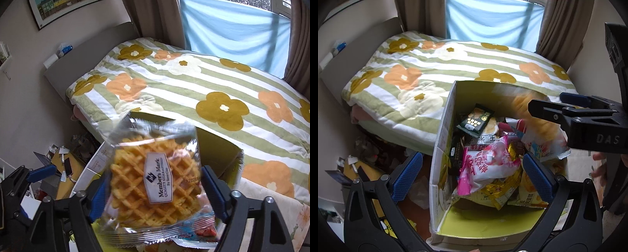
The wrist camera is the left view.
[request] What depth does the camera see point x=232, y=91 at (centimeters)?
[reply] Approximately 67.9 centimeters.
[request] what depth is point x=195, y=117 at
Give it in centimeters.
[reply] Approximately 61.9 centimeters.
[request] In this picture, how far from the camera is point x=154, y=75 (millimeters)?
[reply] Approximately 908 millimeters.
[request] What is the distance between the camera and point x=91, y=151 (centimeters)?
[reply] Approximately 116.3 centimeters.
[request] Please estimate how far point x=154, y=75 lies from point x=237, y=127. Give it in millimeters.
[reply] Approximately 667 millimeters.
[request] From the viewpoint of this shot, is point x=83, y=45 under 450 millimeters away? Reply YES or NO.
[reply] NO.
